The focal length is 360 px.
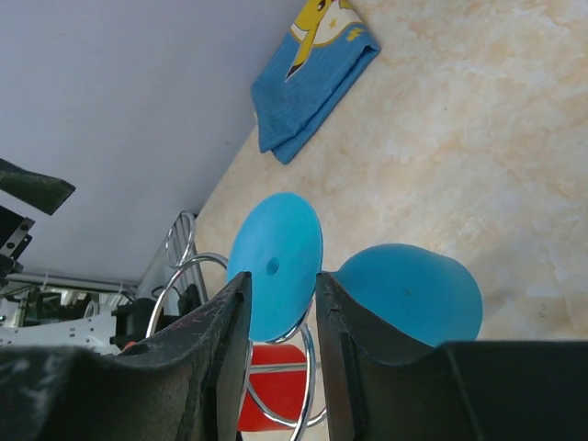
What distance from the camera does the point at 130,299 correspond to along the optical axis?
3.181ft

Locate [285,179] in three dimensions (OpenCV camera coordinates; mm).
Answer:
(-14, -73, 596)

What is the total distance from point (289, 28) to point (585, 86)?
0.506 m

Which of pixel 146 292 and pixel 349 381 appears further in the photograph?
pixel 146 292

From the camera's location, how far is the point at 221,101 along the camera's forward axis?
71.6cm

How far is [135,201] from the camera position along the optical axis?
2.664 ft

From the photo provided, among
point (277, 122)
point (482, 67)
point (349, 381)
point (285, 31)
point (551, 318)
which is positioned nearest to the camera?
point (349, 381)

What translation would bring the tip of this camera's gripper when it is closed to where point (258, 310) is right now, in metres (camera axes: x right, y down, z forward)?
(-0.014, 0.023, 0.027)

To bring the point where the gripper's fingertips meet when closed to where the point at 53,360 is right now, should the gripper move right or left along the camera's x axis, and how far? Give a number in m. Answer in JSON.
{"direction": "left", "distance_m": 0.018}

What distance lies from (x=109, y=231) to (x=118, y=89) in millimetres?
355

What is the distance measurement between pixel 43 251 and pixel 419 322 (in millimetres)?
888

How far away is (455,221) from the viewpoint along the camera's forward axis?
1.188ft

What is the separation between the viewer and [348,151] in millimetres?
499

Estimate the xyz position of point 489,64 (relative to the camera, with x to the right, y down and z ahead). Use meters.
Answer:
(0.203, -0.165, 0.370)

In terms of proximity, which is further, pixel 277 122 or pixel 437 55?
pixel 277 122

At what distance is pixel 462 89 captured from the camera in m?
0.387

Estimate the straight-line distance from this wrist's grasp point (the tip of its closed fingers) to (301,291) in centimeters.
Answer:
1.7

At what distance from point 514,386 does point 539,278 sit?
1.064ft

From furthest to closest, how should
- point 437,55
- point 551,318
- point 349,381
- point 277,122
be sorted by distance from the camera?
point 277,122 > point 437,55 > point 551,318 > point 349,381

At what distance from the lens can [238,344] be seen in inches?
4.01

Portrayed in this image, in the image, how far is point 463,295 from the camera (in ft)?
0.752

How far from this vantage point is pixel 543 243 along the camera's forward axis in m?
0.300

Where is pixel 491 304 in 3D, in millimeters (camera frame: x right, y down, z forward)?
(177, 73, 320)

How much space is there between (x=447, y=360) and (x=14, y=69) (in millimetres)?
742

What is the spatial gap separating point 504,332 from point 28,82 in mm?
746

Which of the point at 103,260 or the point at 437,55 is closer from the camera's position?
the point at 437,55

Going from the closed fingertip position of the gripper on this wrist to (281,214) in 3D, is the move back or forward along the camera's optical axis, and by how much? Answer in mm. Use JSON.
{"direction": "forward", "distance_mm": 37}
